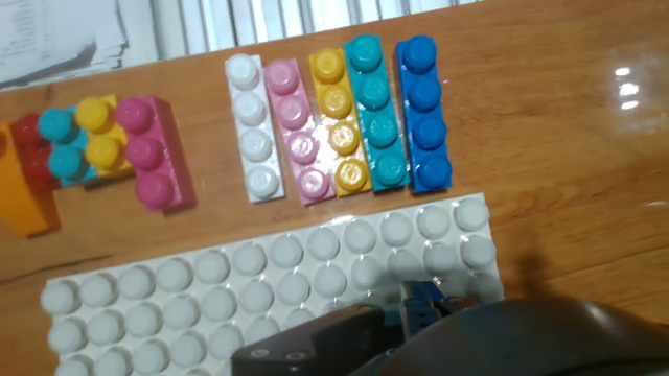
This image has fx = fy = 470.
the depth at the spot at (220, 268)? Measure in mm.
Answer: 392
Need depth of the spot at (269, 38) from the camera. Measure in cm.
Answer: 44.0
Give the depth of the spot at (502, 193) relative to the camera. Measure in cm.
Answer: 43.0
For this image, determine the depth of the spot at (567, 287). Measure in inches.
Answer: 16.8
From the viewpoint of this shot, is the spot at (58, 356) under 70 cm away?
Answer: Yes.
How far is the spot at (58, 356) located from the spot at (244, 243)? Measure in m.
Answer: 0.206
